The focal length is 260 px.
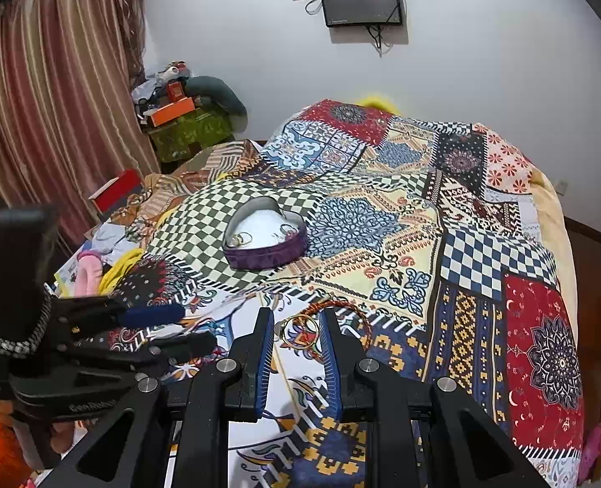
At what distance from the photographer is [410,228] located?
10.61 inches

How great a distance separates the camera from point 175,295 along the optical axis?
0.895 ft

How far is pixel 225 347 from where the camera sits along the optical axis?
18.9cm

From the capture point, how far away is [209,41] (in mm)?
1304

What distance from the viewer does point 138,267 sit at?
0.332 metres

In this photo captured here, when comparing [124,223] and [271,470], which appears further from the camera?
[124,223]

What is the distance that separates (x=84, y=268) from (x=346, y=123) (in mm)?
892

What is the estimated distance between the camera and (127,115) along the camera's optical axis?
4.510 ft

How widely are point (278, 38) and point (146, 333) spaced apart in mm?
1625

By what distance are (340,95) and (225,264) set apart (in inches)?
54.02

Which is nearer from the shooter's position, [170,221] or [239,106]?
[170,221]

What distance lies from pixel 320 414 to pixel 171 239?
329 millimetres

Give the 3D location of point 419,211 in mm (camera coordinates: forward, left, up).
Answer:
(314, -158, 44)

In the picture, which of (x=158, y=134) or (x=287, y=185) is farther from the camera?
(x=158, y=134)

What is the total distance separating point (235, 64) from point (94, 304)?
5.860ft

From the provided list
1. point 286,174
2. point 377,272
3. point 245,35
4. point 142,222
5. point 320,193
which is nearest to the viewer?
point 377,272

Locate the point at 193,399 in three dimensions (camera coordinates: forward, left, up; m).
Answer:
(0.059, 0.030, -0.044)

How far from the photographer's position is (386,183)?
395 millimetres

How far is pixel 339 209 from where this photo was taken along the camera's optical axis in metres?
0.342

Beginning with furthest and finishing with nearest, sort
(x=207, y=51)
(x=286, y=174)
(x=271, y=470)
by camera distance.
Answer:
(x=207, y=51), (x=286, y=174), (x=271, y=470)

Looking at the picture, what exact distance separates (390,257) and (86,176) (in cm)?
191.1

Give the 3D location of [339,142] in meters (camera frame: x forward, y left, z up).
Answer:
(0.602, -0.097, 0.253)

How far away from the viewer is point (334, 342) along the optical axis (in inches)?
3.61
